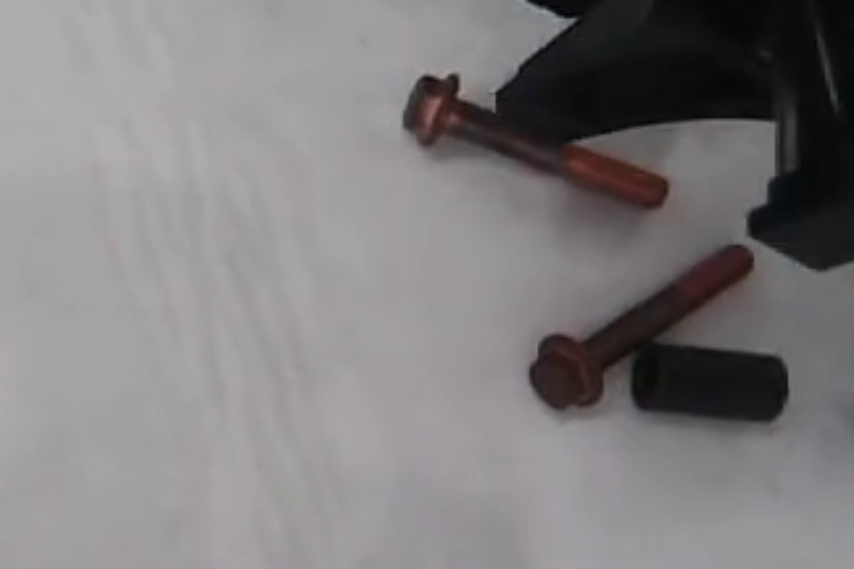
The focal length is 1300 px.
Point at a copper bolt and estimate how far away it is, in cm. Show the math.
Pixel: (436, 114)
Endpoints: (408, 101), (664, 176)
Apparent size = sqrt((664 - 408)^2 + (176 - 101)^2) = 267 px
Real size ≈ 7.3 cm
Distance from the camera = focal length * real size / apparent size = 1300 * 7.3 / 267 = 35.5 cm
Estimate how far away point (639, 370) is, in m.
0.330
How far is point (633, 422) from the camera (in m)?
0.333
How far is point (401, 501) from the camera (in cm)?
31.5
